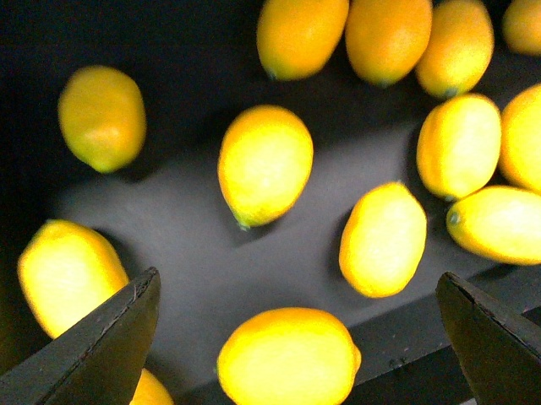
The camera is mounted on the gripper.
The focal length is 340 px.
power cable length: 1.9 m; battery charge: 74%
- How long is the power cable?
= The power cable is 1.9 m long.
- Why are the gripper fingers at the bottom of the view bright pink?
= They aren't pink; they're dark grey or black.
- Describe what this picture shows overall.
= Many yellow fruits that look like lemons are scattered over a dark, flat surface. Some sit apart on the left and in the middle, while others are bunched together toward the upper right. Two dark gripper fingers reach in from the bottom corners.
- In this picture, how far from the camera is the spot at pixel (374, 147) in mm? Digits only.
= 275
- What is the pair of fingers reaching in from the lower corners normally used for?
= They are used for grasping and picking up objects.
